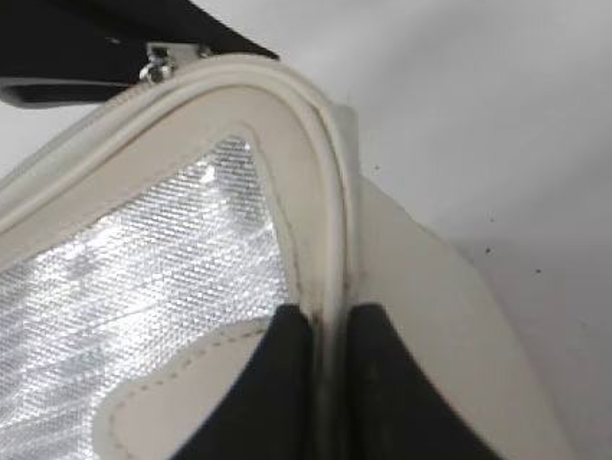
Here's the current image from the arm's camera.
The point at (609, 342) or the point at (442, 410), farther from camera?
the point at (609, 342)
Estimate depth: the point at (386, 54).
10 in
what is distance between the point at (477, 219) and the point at (442, 410)
5 in
If I'm looking through this camera, how far away is the point at (514, 16)?
9 in
farther from camera: the point at (477, 219) or the point at (287, 330)?
the point at (477, 219)
Is the point at (606, 204) nearer than 3 in to the camera or not? Yes or no?
no
